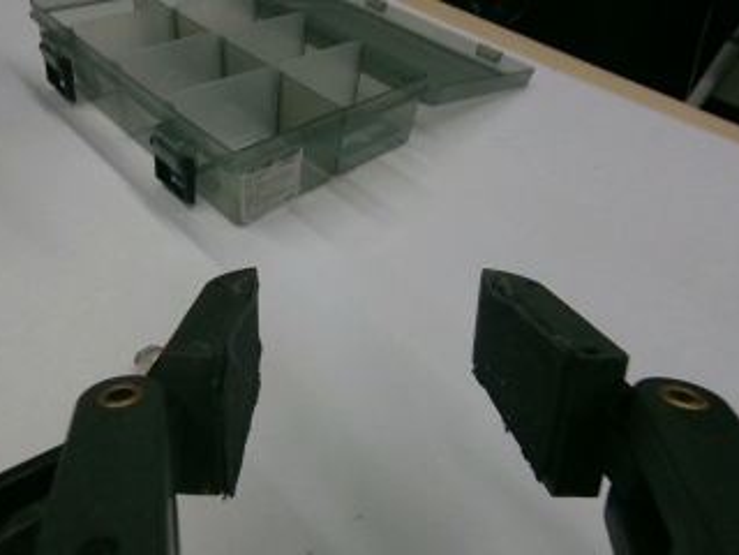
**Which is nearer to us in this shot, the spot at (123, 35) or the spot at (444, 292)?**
The spot at (444, 292).

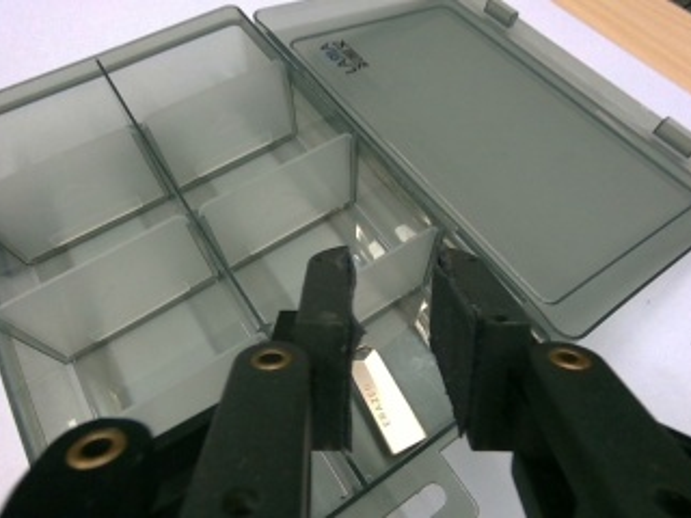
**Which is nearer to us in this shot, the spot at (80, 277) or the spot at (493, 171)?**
The spot at (80, 277).

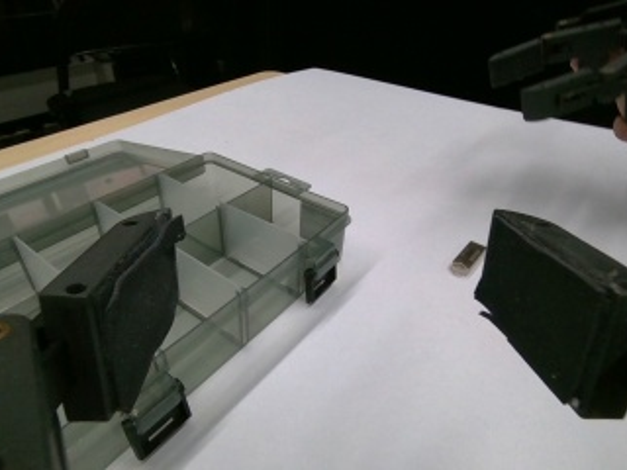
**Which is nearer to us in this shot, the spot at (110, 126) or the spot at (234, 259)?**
The spot at (234, 259).

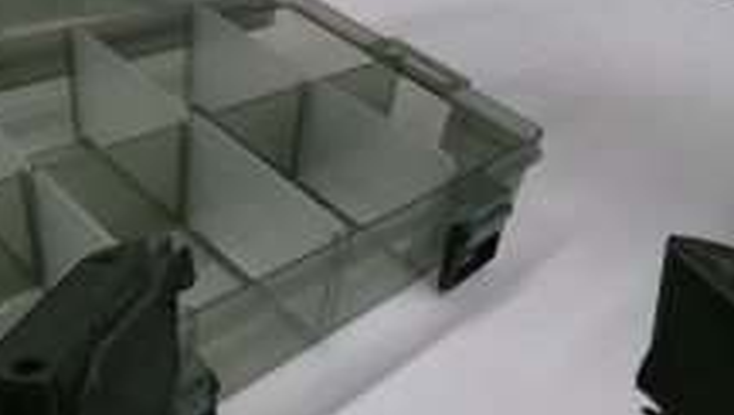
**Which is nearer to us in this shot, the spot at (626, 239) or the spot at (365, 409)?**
The spot at (365, 409).

